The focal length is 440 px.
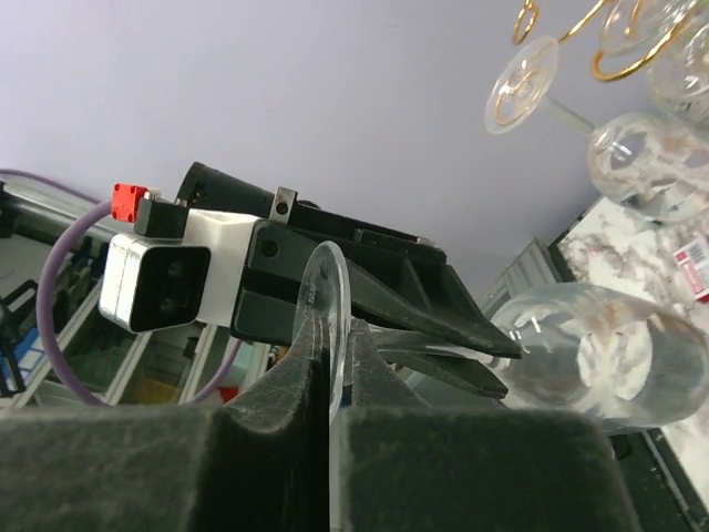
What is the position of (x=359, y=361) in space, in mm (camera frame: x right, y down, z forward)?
(0, 21, 99)

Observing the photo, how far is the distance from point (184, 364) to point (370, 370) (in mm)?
2654

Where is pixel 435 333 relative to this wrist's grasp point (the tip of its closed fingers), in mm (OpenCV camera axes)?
(36, 6, 22)

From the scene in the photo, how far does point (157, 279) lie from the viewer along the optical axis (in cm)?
19.5

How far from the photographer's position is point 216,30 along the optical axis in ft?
1.869

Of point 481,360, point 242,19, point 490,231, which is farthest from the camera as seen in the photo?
point 490,231

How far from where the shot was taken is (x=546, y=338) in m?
0.192

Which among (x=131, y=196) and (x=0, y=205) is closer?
(x=131, y=196)

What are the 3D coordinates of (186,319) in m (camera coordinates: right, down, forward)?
(-0.086, 0.025, 0.217)

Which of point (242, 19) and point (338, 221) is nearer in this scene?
point (338, 221)

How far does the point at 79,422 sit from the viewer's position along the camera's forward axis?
3.2 centimetres

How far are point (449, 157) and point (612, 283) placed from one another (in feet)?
0.968

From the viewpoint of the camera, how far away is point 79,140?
0.670 meters

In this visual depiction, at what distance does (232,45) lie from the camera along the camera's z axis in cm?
58.2

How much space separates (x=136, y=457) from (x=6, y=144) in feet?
2.841

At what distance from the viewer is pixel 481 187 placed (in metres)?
0.711

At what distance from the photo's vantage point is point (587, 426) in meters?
0.032

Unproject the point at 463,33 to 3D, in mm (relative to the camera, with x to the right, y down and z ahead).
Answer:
(139, -310, 567)

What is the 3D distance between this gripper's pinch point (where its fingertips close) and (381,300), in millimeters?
36

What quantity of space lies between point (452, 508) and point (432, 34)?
637 mm

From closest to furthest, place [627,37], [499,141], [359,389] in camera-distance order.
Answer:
[359,389] → [627,37] → [499,141]

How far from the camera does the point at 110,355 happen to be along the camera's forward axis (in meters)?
2.345

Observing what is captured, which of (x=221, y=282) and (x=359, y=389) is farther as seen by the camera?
(x=221, y=282)

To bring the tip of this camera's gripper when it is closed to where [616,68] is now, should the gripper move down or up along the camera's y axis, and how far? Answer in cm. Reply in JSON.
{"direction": "up", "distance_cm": 12.1}

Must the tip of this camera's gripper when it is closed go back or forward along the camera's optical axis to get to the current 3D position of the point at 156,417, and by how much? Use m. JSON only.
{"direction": "back", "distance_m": 0.116}

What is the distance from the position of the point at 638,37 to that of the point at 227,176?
23.6 centimetres

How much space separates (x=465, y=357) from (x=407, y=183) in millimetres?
563
